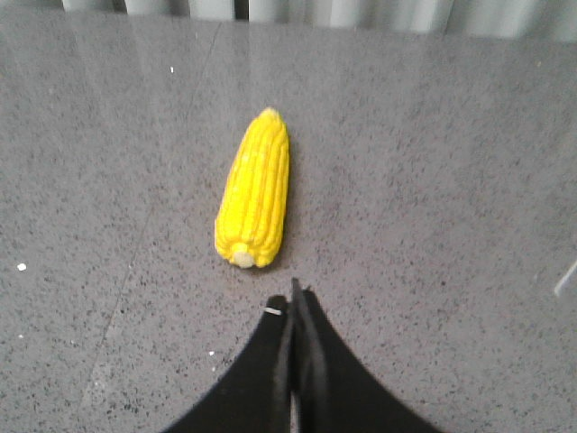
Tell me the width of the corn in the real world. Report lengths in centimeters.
4.7 cm or so.
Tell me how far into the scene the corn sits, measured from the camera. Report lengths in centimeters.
It's roughly 31.5 cm from the lens.
